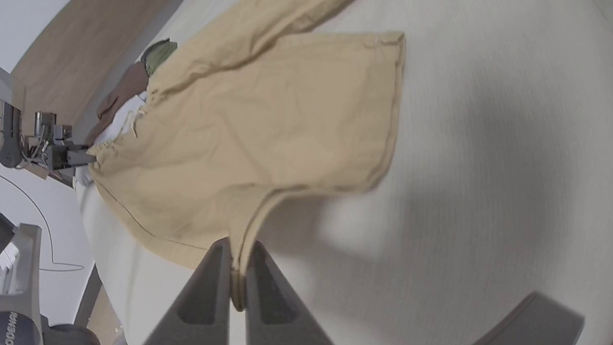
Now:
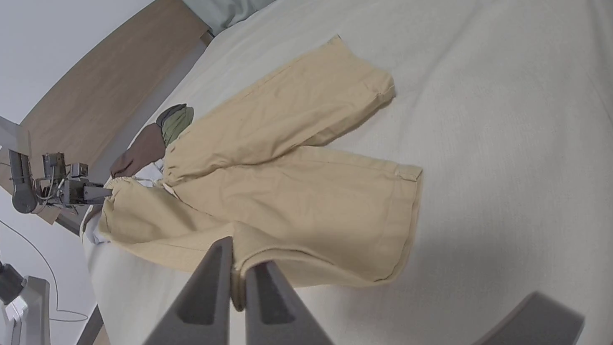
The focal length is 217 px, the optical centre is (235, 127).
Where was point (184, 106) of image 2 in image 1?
[167, 41]
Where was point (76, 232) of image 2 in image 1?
[69, 184]
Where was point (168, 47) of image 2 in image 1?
out of view
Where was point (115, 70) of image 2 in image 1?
[97, 17]
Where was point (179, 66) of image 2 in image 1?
[163, 11]
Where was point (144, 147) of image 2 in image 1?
[128, 83]
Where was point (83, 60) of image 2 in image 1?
[63, 10]
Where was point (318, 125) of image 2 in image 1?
[295, 11]
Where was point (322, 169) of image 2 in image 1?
[300, 49]
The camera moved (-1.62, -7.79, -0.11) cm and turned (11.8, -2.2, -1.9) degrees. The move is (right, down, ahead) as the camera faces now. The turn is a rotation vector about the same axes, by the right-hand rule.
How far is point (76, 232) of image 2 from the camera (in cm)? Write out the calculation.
Same point in image 1: (69, 184)
Lens distortion: too large to triangulate
Depth: about 81.7 cm
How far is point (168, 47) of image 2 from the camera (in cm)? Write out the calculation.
Same point in image 1: out of view, so can't triangulate
Depth: about 127.4 cm
